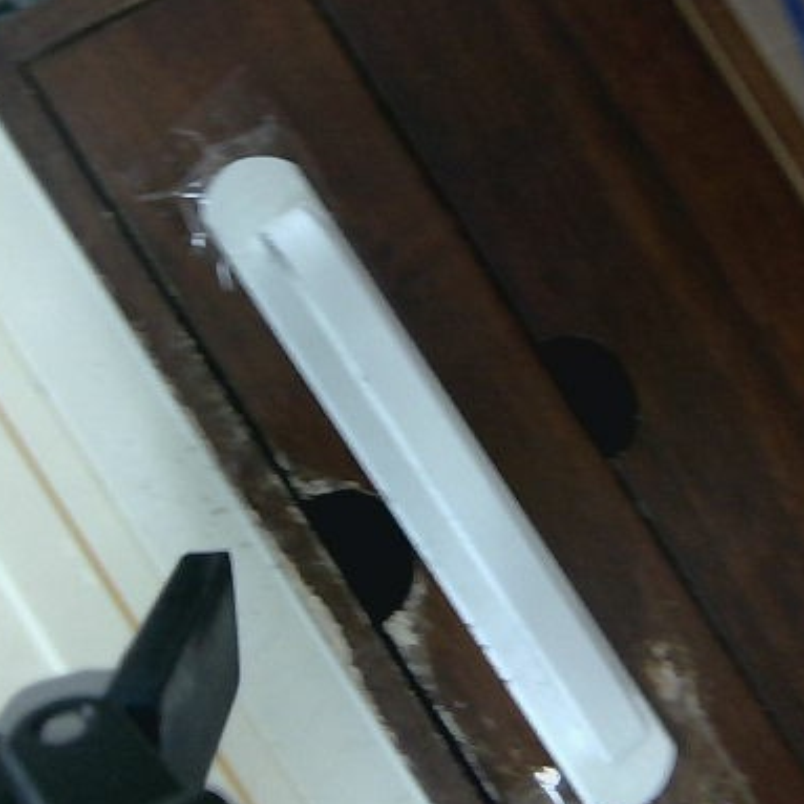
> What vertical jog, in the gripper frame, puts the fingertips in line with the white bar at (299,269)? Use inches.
up by 1.2
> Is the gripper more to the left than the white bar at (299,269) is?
no
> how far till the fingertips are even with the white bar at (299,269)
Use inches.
3.3
